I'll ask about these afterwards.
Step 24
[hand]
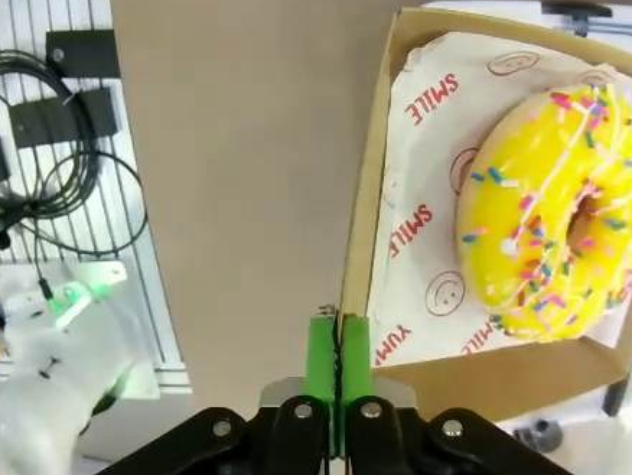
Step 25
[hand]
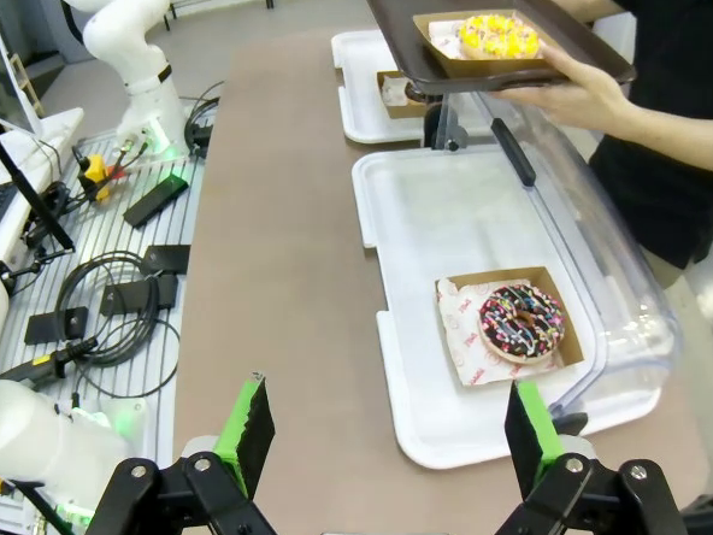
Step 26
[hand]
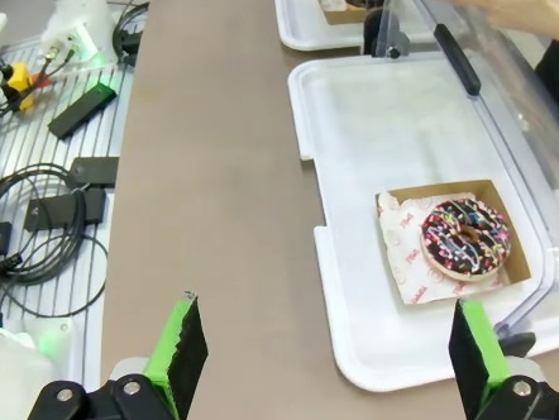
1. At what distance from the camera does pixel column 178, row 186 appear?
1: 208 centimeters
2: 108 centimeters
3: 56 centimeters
3
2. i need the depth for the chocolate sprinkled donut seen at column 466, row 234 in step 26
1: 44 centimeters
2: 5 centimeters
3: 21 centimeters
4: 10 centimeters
1
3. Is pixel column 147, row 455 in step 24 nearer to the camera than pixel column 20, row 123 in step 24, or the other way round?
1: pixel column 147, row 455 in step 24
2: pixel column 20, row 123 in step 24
1
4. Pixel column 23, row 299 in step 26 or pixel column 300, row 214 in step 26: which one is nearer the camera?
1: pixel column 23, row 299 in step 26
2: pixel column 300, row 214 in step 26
2
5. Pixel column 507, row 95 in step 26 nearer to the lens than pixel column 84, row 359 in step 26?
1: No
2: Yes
2
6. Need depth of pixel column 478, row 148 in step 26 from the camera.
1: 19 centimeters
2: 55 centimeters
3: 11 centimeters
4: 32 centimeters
2
